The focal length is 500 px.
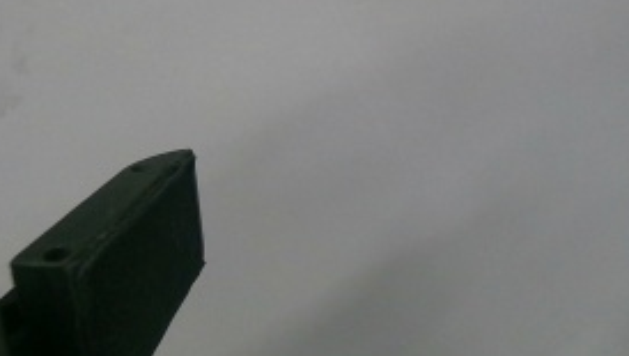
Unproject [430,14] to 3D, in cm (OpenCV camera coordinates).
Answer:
(4.8, -6.7, 19.8)

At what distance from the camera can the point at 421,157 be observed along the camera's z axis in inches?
6.51

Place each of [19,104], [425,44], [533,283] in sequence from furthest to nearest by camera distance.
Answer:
[19,104] → [425,44] → [533,283]

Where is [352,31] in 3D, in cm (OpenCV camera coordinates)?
(1.6, -6.0, 20.1)

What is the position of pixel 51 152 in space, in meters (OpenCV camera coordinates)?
(-0.097, -0.010, 0.195)

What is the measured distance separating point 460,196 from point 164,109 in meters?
0.116

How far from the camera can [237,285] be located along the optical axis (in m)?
0.154

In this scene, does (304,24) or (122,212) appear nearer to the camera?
(122,212)

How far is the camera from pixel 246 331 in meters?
0.147

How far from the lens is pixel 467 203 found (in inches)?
6.06

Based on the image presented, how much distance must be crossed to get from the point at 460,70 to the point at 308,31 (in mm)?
65

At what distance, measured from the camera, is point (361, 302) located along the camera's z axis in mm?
145

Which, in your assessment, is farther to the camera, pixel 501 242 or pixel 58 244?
pixel 501 242

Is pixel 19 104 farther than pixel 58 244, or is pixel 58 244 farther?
pixel 19 104

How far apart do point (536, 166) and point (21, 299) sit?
5.56 inches

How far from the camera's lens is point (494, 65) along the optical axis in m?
0.179

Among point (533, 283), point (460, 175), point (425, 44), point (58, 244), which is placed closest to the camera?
point (58, 244)

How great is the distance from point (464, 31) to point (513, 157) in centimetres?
6.1

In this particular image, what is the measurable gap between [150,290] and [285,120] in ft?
0.357

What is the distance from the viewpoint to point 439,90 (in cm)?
17.8

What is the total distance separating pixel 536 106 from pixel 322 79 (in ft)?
0.260

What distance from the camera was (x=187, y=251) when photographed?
9.5 centimetres

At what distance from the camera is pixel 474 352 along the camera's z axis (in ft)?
0.435
